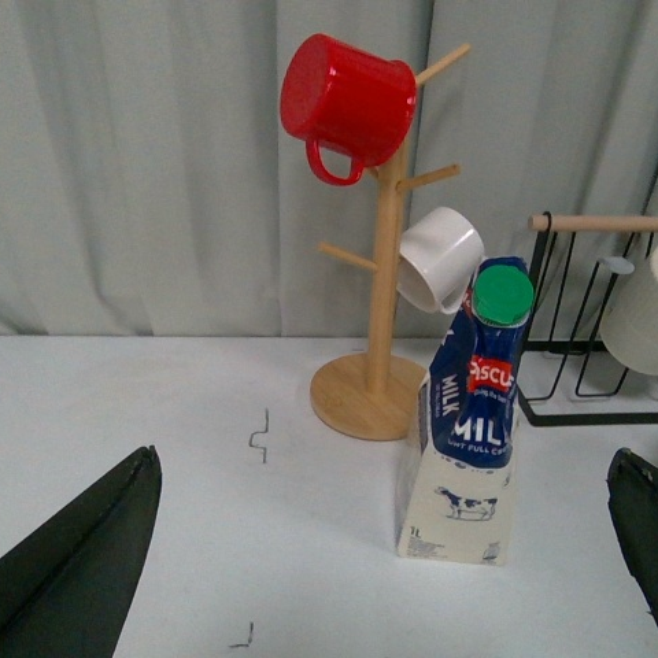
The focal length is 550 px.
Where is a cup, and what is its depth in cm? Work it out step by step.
Location: (347, 99)
Endpoints: (320, 178), (365, 52)
Size in the image = √((365 - 320)² + (178 - 52)²) = 134 px
Physical size ≈ 8.1 cm
Distance from the camera = focal length · physical size / size in the image = 550 · 8.1 / 134 = 33.2 cm
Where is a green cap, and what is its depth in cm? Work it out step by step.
Location: (503, 288)
Endpoints: (473, 289), (532, 301)
Size in the image = √((532 - 473)² + (301 - 289)²) = 60 px
Physical size ≈ 2.9 cm
Distance from the camera = focal length · physical size / size in the image = 550 · 2.9 / 60 = 26.6 cm
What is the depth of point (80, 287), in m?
0.56
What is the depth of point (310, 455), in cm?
46.0
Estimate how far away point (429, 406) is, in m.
0.34
